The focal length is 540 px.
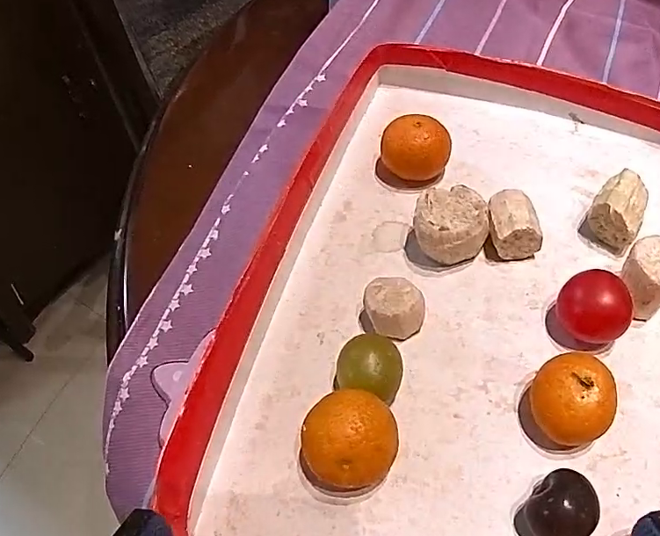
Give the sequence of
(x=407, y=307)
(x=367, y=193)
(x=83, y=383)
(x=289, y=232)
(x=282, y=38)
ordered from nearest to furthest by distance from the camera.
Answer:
(x=407, y=307) < (x=289, y=232) < (x=367, y=193) < (x=282, y=38) < (x=83, y=383)

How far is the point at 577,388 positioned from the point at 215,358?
0.444 ft

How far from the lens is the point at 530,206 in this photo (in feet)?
0.774

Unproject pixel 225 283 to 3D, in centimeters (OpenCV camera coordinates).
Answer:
(-5.3, 0.7, 27.1)

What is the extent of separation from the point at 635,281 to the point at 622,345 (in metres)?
0.030

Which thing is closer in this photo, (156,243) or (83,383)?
(156,243)

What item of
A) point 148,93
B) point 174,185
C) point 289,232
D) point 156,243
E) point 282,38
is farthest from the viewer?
point 148,93

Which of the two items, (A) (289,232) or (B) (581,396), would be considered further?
(A) (289,232)

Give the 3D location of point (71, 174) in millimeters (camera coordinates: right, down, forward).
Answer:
(-592, -230, 1129)

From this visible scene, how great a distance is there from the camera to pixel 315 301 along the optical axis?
0.241m

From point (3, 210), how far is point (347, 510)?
1.132 meters

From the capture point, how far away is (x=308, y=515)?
7.24 inches

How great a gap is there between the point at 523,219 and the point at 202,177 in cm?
21.1

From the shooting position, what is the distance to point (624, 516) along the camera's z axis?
0.167 m

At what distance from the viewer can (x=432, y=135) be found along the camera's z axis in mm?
263

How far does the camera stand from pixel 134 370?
0.259 meters

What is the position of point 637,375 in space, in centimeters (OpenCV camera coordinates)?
(13.2, 4.3, 20.2)

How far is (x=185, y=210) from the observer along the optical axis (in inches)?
13.07

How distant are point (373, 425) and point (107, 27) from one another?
0.577 meters

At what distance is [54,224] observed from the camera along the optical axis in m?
1.161

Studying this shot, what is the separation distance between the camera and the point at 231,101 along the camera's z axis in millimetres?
402

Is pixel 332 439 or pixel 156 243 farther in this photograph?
pixel 156 243

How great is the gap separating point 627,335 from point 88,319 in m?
1.246
